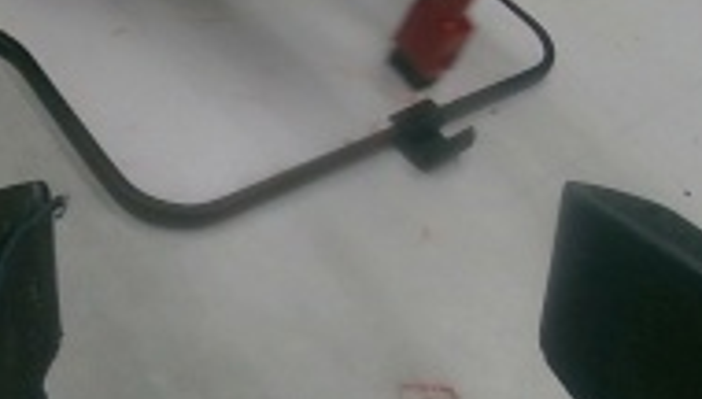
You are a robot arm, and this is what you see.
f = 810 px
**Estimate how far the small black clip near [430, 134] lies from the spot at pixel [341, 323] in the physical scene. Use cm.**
6.8 cm

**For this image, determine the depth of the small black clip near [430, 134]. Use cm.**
22.7 cm

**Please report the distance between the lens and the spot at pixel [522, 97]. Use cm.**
25.8 cm

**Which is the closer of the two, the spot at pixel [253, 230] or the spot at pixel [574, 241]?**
the spot at pixel [574, 241]

